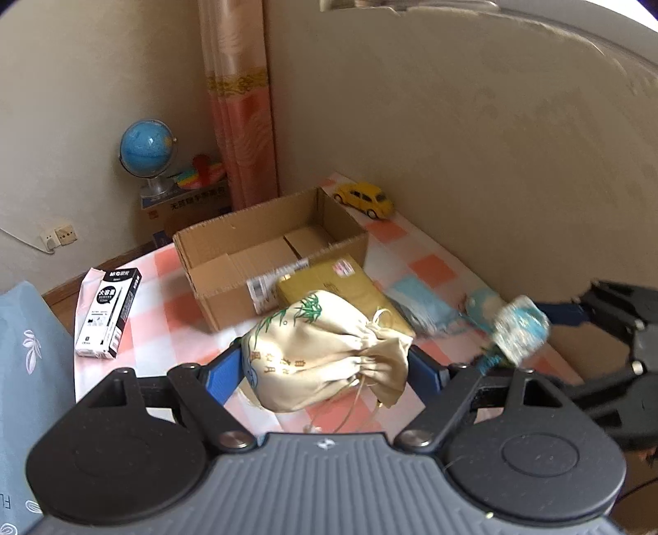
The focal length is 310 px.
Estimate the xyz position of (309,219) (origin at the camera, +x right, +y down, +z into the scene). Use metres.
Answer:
(-0.025, -0.091, 0.484)

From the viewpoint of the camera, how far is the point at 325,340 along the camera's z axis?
5.23 inches

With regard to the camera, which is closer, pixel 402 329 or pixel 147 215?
pixel 402 329

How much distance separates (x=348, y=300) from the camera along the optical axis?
0.31 metres

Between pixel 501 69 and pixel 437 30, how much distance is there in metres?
0.11

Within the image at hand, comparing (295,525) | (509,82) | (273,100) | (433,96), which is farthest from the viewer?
(273,100)

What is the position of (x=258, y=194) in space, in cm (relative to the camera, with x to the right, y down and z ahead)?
(-21.8, -26.6, 95.6)

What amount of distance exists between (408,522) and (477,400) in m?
0.06

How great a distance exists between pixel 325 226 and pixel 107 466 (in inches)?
17.93

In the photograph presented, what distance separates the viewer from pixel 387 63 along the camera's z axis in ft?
1.30

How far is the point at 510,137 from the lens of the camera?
11.53 inches

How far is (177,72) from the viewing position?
0.87 m

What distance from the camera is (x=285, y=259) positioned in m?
0.44

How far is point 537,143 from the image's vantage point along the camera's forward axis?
26.4 centimetres

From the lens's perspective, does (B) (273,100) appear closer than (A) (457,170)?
No

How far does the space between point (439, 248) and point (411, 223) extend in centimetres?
7.6

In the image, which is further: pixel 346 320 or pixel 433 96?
pixel 433 96

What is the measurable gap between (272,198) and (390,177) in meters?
0.57

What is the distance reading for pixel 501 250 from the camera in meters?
0.37

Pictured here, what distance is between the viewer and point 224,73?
0.65 meters

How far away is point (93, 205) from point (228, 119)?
0.73m

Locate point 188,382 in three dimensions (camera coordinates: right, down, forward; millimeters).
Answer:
(-41, 32, 82)

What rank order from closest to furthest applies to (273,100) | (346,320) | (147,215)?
(346,320)
(273,100)
(147,215)
